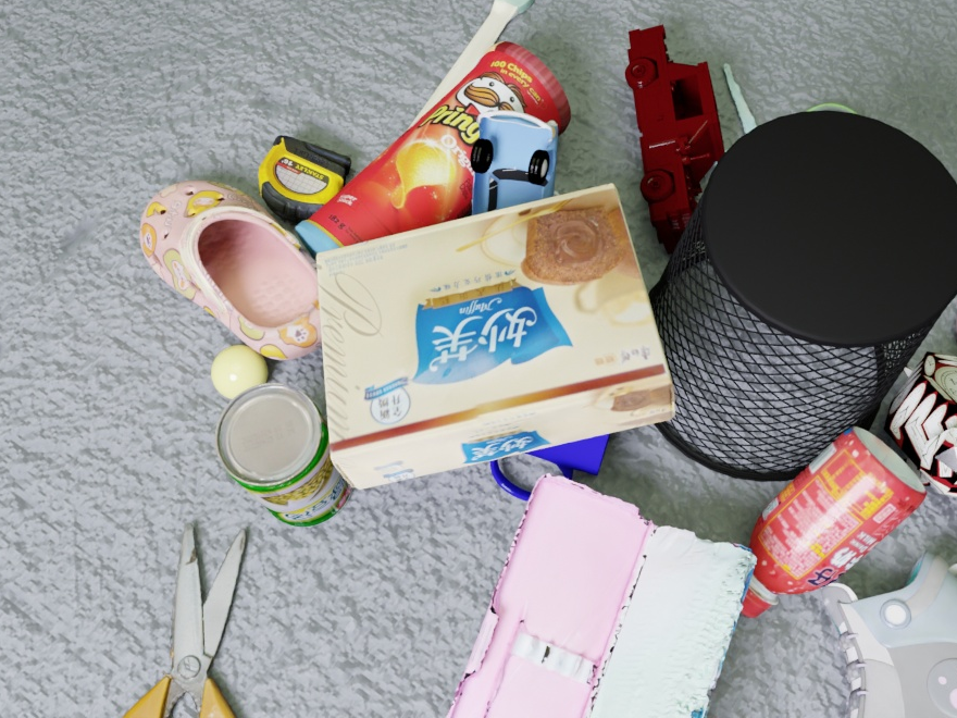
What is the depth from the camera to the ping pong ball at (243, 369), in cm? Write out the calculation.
Edges: (213, 385), (264, 358)
Actual span parallel to the image plane ≈ 4.2 cm
Apparent span = √((264 − 213)² + (385 − 358)²) = 58 px
Focal length ≈ 1000 px
Depth = focal length × actual span ÷ apparent span = 1000 × 4.2 ÷ 58 = 72.4 cm
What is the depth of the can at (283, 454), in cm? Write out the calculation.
Edges: (250, 388), (317, 524)
Actual span parallel to the image plane ≈ 9.9 cm
Apparent span = √((317 − 250)² + (524 − 388)²) = 152 px
Depth = focal length × actual span ÷ apparent span = 1000 × 9.9 ÷ 152 = 65.1 cm
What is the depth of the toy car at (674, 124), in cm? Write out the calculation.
Edges: (644, 29), (672, 253)
Actual span parallel to the image plane ≈ 17.1 cm
Apparent span = √((672 − 644)² + (253 − 29)²) = 226 px
Depth = focal length × actual span ÷ apparent span = 1000 × 17.1 ÷ 226 = 75.7 cm
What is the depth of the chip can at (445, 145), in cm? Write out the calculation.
Edges: (315, 253), (534, 55)
Actual span parallel to the image plane ≈ 22.3 cm
Apparent span = √((534 − 315)² + (253 − 55)²) = 295 px
Depth = focal length × actual span ÷ apparent span = 1000 × 22.3 ÷ 295 = 75.6 cm
